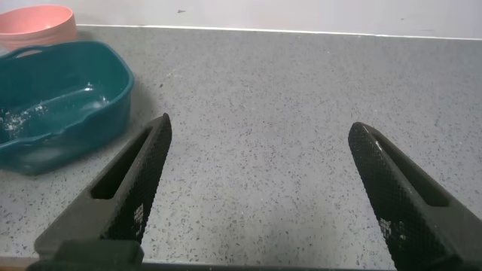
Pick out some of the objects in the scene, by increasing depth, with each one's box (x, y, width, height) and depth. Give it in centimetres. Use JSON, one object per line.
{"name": "teal plastic basin", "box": [0, 41, 133, 134], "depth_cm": 39.4}
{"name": "pink plastic bowl", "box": [0, 5, 77, 45], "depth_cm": 51.8}

